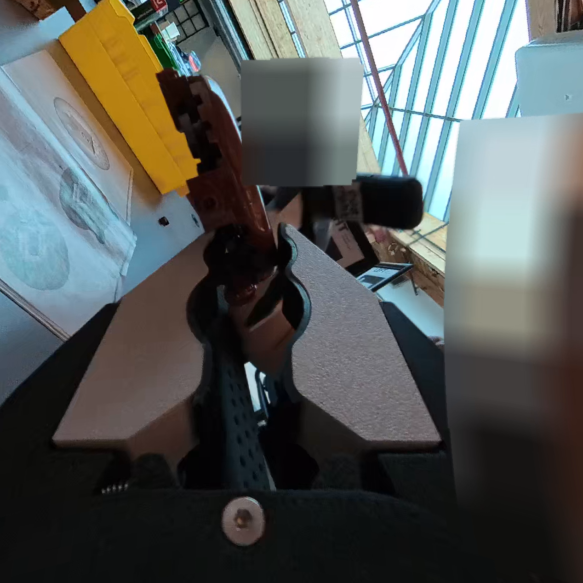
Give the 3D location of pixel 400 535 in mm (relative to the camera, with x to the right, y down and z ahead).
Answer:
(14, 31, 53)

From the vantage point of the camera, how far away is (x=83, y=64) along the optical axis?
488mm

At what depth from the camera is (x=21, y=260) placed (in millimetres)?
199

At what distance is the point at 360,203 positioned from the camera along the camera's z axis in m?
0.333

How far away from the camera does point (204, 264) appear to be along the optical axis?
0.352ft

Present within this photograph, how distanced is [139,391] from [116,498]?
0.022 metres

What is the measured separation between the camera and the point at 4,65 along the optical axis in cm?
28.0

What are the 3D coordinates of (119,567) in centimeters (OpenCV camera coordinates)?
(-2.2, 3.4, 4.7)

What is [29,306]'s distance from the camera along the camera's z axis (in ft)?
0.622

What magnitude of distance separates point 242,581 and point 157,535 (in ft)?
0.040

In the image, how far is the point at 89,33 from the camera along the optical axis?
0.468m

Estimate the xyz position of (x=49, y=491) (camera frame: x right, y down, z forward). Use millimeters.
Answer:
(-38, 30, 56)

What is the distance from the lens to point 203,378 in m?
0.075

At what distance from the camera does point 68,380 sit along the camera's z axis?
0.236ft
